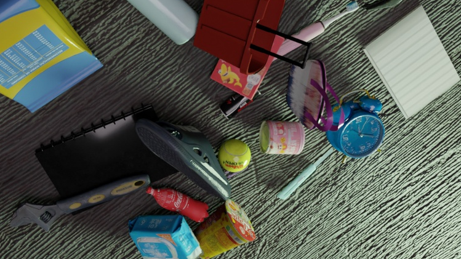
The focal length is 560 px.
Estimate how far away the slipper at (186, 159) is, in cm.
107.3
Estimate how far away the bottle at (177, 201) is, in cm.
115.0
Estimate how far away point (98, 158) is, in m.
1.077
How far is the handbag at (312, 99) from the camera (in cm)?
105.3
